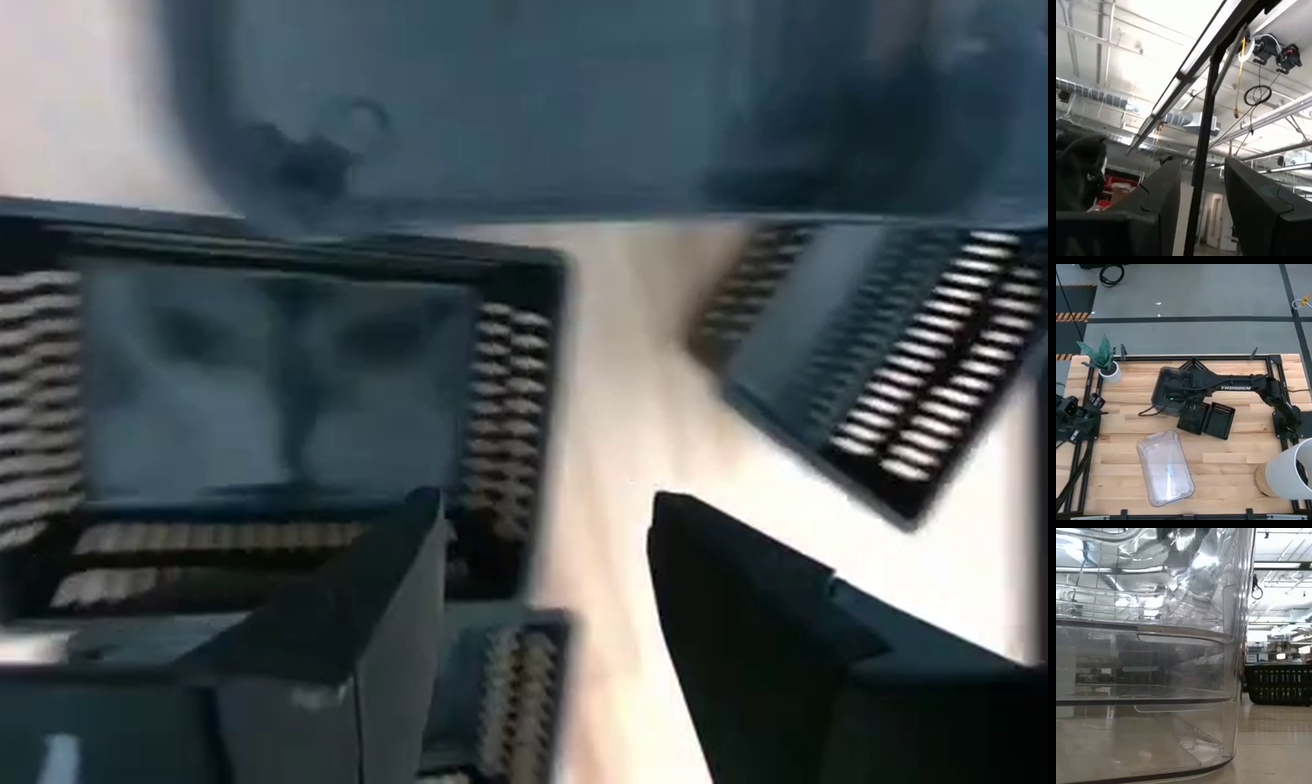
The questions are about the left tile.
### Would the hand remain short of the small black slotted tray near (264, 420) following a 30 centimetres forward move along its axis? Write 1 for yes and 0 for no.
0

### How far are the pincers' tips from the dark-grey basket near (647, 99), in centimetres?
Roughly 19.2 centimetres.

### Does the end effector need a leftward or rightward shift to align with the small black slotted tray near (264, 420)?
That's left.

